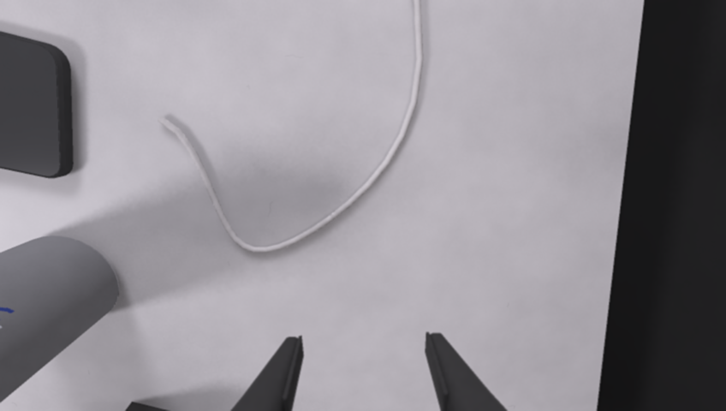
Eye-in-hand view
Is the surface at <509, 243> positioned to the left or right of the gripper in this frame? right
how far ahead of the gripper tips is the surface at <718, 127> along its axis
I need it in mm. Looks like 168 millimetres.
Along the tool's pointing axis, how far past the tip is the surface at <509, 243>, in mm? 108 millimetres more.
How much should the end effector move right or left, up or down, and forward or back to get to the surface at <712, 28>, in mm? Approximately 288 millimetres right, 140 millimetres up and 188 millimetres forward.
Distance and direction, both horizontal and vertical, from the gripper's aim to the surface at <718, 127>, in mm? Move 300 millimetres right and 63 millimetres up to align with the surface at <718, 127>.
